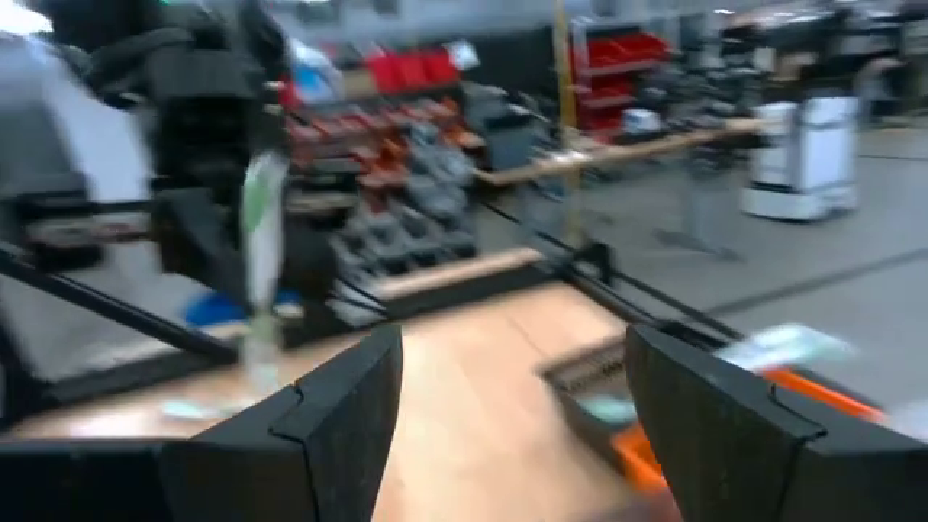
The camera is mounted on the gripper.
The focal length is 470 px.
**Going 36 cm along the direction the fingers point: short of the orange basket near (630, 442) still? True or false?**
false

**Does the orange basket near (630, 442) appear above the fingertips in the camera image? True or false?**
false

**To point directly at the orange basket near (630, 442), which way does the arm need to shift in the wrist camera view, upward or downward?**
down

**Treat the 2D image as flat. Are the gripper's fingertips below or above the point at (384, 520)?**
above

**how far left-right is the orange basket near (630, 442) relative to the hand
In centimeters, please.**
right 9.7 cm

